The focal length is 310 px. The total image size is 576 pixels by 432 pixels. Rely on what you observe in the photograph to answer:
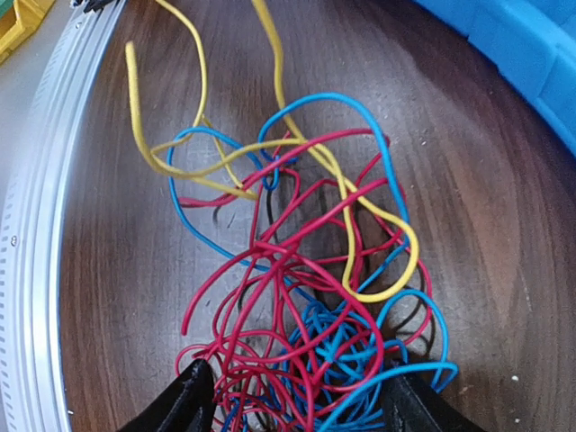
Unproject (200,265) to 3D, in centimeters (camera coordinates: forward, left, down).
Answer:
(14.6, 4.6, 2.6)

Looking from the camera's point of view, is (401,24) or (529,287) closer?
(529,287)

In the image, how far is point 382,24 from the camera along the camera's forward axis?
15.7 centimetres

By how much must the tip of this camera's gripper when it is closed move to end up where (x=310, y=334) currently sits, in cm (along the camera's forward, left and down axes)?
(2.0, -0.6, -0.8)

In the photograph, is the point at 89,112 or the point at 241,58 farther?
the point at 89,112

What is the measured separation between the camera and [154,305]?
0.148 meters

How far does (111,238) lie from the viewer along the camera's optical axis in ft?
0.548

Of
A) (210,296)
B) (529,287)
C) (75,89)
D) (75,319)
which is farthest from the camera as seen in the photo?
(75,89)

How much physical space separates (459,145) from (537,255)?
64 mm

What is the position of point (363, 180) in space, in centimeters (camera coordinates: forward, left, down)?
(13.6, -3.2, -1.5)

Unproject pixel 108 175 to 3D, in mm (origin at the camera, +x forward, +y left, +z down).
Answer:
(181, 125, -26)

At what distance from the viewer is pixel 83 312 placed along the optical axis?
0.161 meters

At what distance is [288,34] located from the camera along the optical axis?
0.171 meters

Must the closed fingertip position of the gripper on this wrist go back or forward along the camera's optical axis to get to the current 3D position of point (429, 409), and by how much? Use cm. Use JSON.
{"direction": "back", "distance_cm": 3.3}

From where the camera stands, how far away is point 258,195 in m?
0.146

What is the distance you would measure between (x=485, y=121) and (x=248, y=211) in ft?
0.417

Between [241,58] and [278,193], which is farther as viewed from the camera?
[241,58]

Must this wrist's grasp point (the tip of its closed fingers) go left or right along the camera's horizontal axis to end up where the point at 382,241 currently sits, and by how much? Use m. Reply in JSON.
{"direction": "right", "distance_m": 0.037}

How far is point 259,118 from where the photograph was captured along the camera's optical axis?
0.523ft

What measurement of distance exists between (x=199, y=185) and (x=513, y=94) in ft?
0.585

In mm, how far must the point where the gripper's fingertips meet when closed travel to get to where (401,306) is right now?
54

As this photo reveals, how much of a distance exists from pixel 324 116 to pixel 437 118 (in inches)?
2.26

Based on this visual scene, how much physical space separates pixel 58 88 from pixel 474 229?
379 millimetres

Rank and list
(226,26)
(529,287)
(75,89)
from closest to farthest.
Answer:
(529,287)
(226,26)
(75,89)

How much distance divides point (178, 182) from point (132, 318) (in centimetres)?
8.2

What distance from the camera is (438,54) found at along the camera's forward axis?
142 millimetres

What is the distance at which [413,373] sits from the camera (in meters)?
0.077
